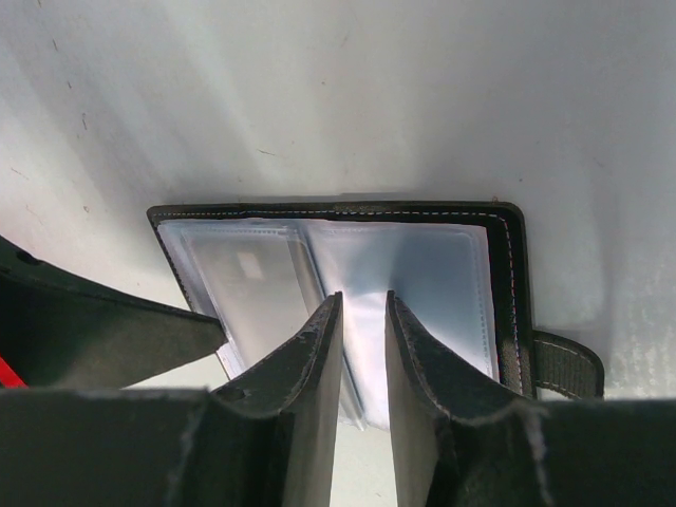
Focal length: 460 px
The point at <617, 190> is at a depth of 9.8 cm.
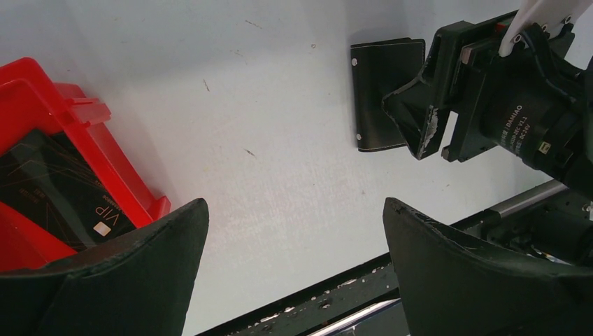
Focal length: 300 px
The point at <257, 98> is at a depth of 27.7 cm.
